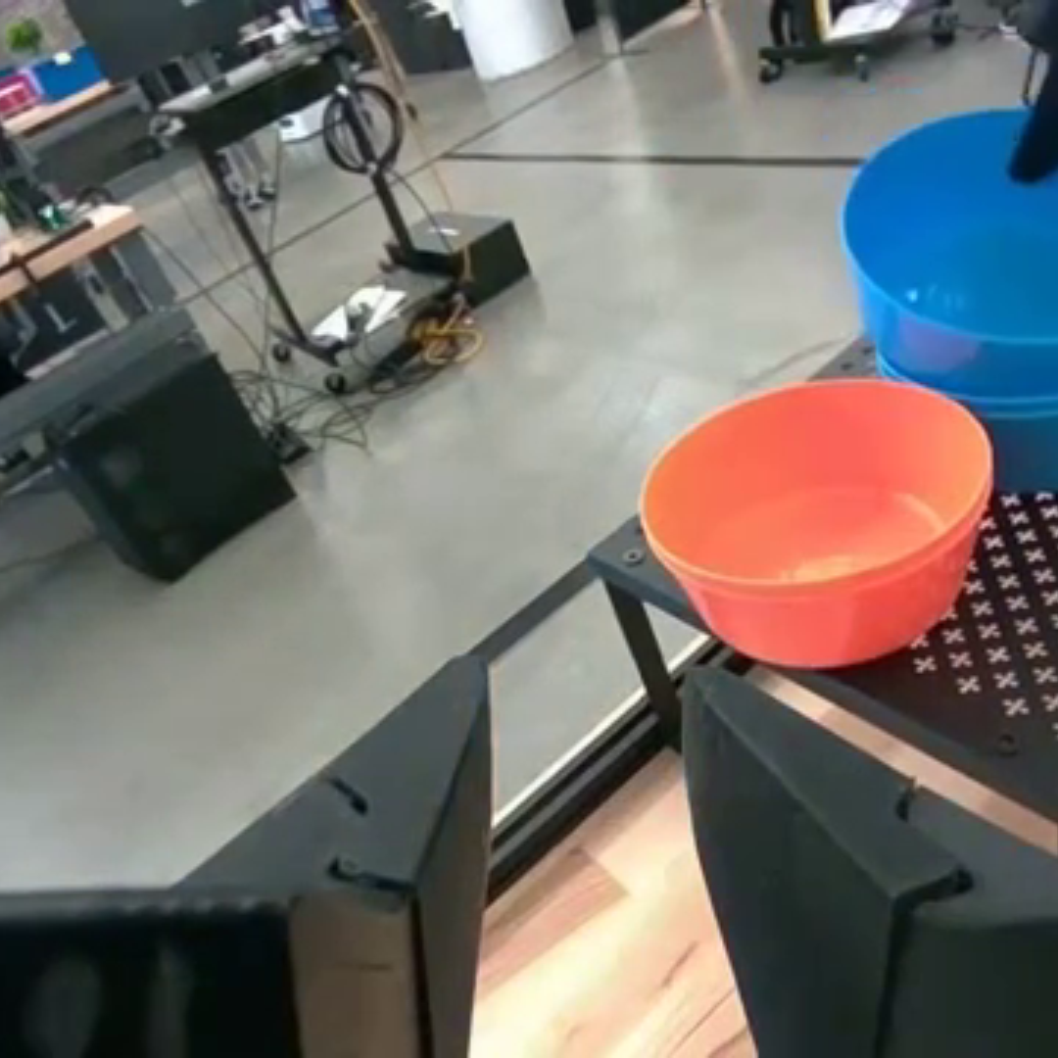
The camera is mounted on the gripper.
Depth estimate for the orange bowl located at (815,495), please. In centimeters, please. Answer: 38.3 cm
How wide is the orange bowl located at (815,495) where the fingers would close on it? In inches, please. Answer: 4.3 in
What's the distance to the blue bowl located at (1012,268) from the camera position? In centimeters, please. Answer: 39.2 cm
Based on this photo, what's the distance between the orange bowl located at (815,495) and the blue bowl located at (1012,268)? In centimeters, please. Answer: 12.8 cm
